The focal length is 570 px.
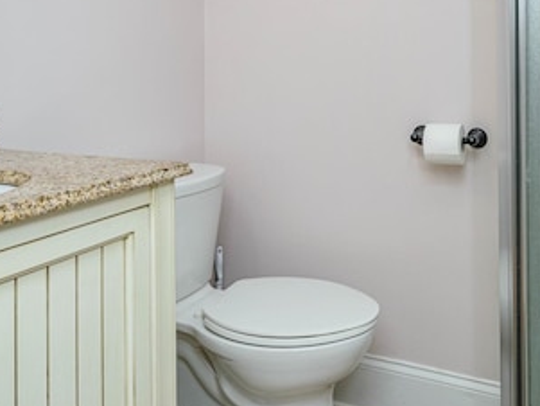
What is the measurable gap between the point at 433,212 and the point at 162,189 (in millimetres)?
889

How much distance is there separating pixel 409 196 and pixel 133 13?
3.12 ft

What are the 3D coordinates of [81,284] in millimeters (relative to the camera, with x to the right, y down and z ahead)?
(-270, 115, 908)

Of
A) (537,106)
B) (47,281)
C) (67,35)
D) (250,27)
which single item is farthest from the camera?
(250,27)

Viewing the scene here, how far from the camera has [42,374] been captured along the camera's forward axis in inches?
33.8

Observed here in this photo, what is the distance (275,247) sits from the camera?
192 cm

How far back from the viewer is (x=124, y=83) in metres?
1.65

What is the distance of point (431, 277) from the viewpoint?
167 centimetres

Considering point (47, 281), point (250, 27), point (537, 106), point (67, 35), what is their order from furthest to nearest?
1. point (250, 27)
2. point (67, 35)
3. point (537, 106)
4. point (47, 281)

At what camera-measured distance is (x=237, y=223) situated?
1.97m

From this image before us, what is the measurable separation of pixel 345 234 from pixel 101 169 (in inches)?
37.3

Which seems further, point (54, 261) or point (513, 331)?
point (513, 331)

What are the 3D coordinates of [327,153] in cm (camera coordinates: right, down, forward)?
(18, -16, 178)

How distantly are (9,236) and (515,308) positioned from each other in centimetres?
85

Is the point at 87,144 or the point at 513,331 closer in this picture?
the point at 513,331

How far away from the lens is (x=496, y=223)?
154 centimetres

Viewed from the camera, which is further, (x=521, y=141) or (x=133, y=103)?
(x=133, y=103)

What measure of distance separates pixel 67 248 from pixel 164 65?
1030mm

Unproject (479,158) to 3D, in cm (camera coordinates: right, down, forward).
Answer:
(58, -12, 153)

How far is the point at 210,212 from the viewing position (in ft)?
5.35

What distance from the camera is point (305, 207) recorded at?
6.05 feet

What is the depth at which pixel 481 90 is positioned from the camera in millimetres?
1495

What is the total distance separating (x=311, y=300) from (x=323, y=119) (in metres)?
0.58
